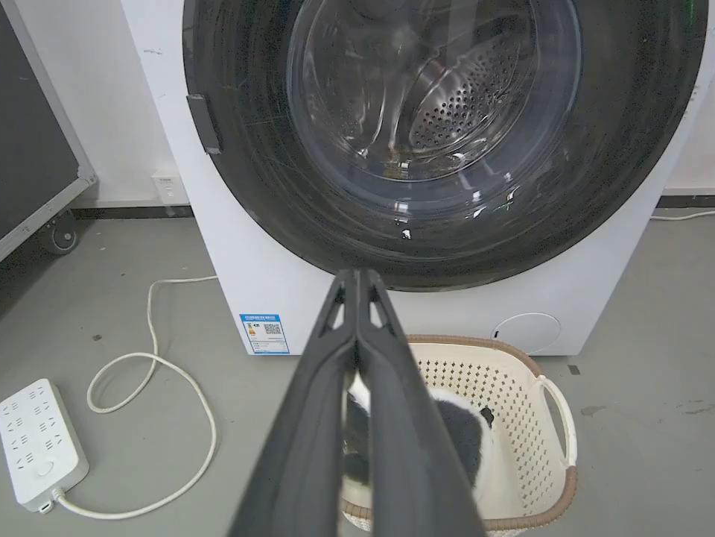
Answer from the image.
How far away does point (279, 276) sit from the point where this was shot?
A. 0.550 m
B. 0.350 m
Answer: A
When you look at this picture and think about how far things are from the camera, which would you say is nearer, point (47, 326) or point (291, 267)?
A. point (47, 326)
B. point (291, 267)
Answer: B
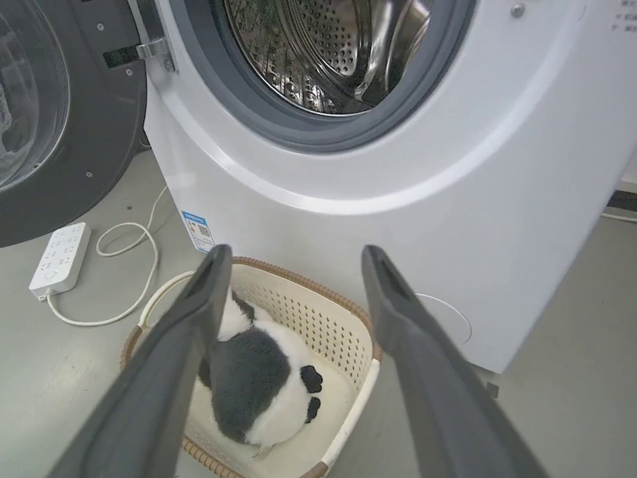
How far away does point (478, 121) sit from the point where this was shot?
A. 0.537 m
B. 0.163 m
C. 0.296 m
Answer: C
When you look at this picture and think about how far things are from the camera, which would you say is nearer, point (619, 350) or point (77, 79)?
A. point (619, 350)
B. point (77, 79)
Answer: B
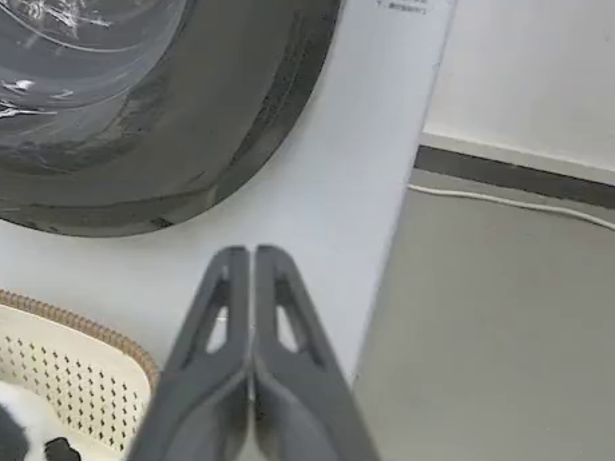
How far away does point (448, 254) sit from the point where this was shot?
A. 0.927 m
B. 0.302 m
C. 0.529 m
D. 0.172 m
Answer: A
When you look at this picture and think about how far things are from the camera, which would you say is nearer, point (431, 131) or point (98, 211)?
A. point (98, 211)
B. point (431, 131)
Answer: A
